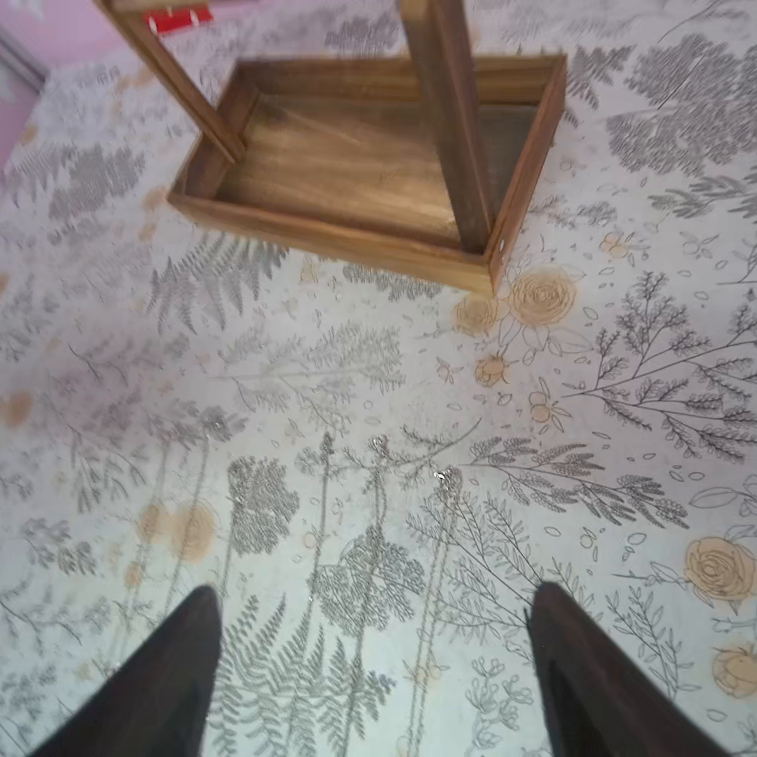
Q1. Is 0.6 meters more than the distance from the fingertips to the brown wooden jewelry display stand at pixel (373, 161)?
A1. Yep

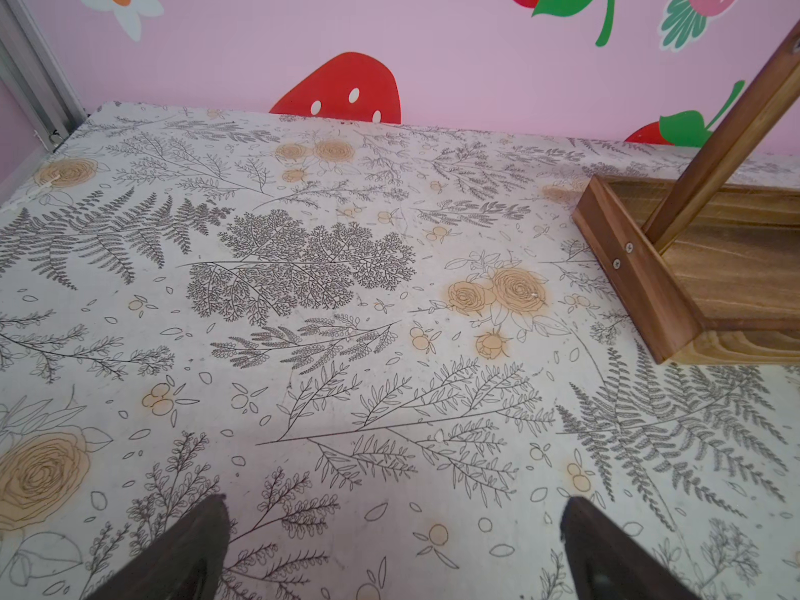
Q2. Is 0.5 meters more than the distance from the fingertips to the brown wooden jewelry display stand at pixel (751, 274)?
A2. Yep

